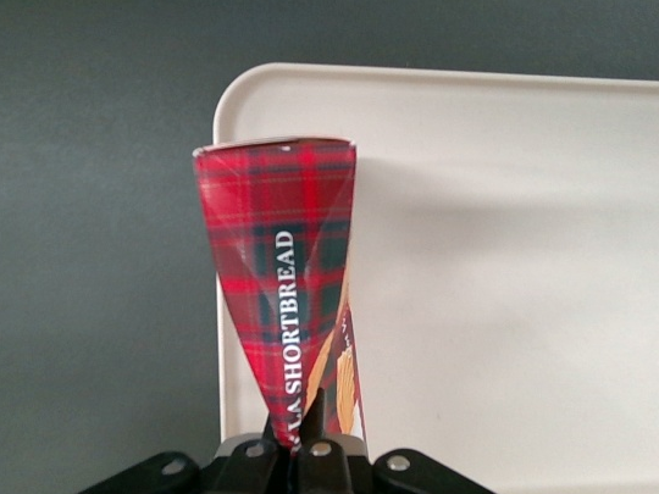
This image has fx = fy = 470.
Input: depth of pixel column 549, row 464 relative to pixel column 188, row 196, how much more
Output: about 5.1 centimeters
Input: Along the viewing direction, how far away is pixel column 356, row 109?
Output: about 26.1 centimeters
Input: depth from camera for pixel column 453, row 201
Output: about 27.6 centimeters
Input: Range to pixel column 82, row 384?
Output: about 27.6 centimeters
Input: How far into the scene is pixel column 299, row 10, counting from the camera?
Output: about 25.1 centimeters
Input: How far back from the lens is pixel column 123, row 345?
Output: about 27.4 centimeters
Input: Please determine how far apart pixel column 549, row 464 and pixel column 356, row 109 are.
Output: about 26.4 centimeters
